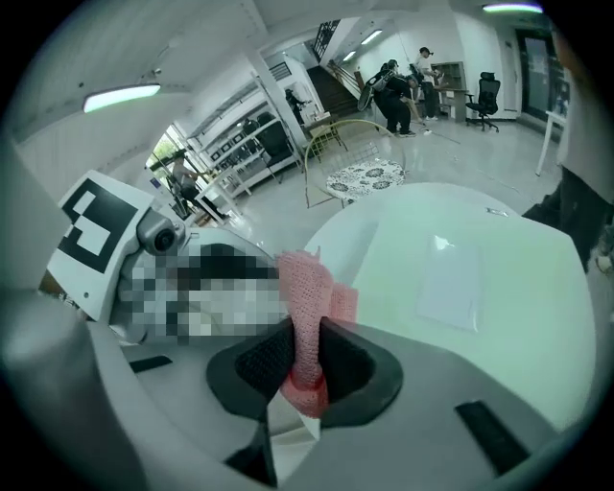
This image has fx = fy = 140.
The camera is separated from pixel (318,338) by 9 cm.
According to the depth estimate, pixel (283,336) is 8 cm from the camera.
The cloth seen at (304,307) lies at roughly 10 cm from the camera.
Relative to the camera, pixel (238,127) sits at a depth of 219 cm.
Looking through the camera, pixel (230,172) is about 262 cm away.
